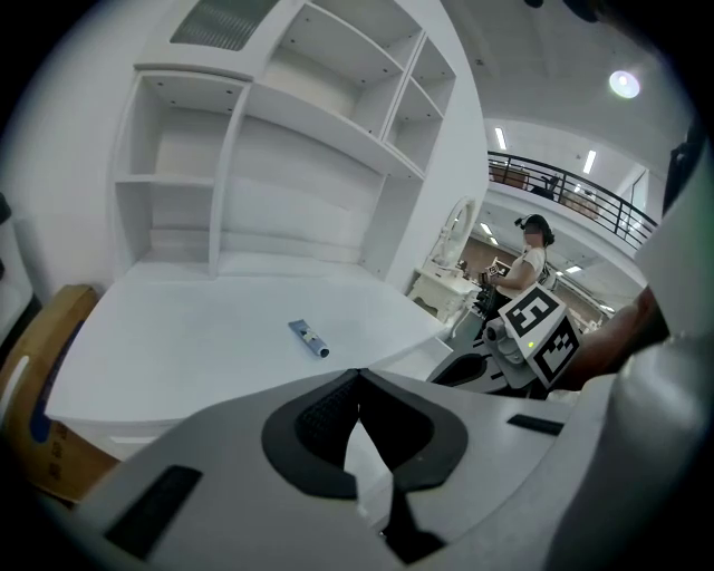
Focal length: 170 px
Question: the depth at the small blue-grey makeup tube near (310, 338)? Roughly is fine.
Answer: Somewhere near 31 cm.

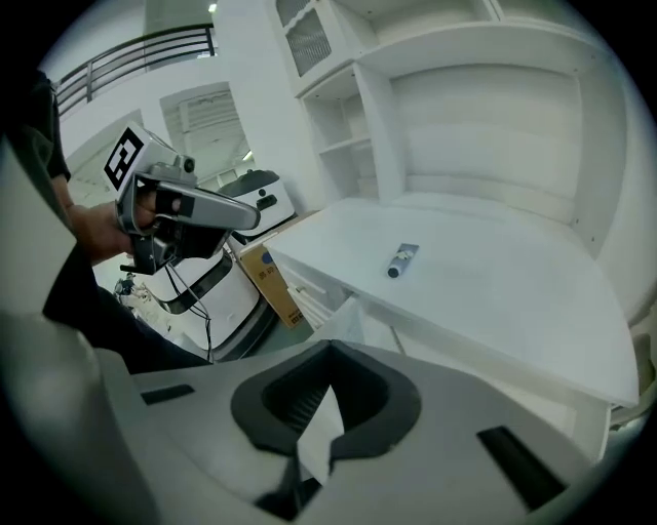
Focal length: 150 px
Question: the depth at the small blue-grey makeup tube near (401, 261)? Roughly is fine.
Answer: Somewhere near 25 cm.

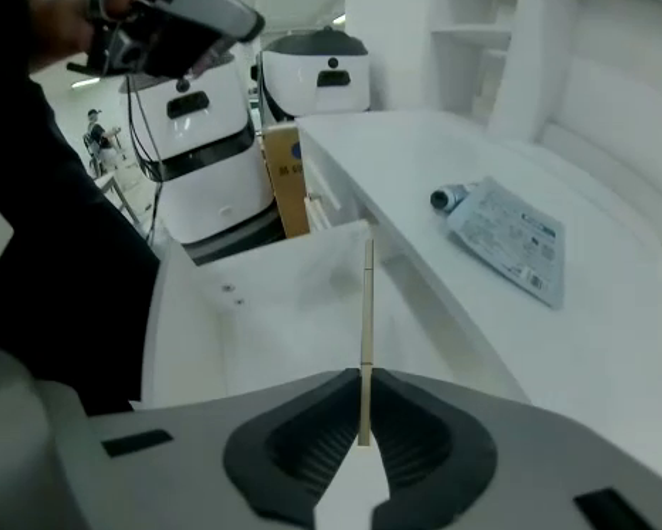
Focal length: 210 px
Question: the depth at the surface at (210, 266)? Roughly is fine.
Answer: Somewhere near 23 cm.

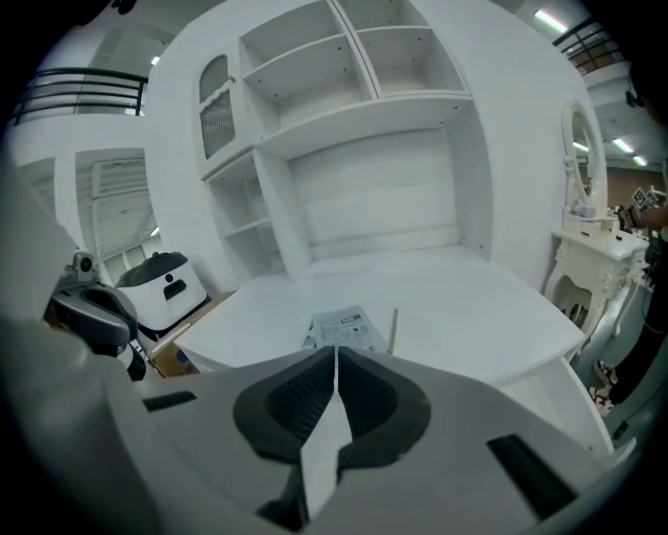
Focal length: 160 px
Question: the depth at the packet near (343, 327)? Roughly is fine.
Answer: Somewhere near 30 cm.

